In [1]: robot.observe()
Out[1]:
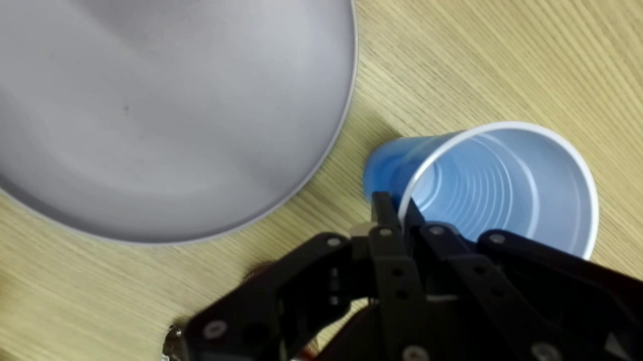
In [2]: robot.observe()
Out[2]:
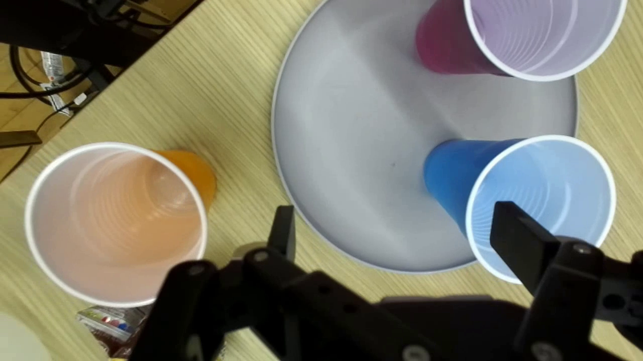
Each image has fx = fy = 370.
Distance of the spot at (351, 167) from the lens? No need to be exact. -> approx. 32 cm
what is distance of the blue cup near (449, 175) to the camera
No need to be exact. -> approx. 26 cm
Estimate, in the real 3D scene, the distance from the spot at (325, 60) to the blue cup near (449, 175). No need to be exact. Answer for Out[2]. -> approx. 14 cm
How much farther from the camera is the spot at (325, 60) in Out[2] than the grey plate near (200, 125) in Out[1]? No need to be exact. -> 5 cm
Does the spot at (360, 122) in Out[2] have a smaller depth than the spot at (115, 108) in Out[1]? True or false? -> false
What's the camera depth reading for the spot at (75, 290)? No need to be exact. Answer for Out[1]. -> approx. 28 cm
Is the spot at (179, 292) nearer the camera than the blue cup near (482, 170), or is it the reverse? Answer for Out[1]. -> the blue cup near (482, 170)
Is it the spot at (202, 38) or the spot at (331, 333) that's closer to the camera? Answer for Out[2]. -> the spot at (331, 333)
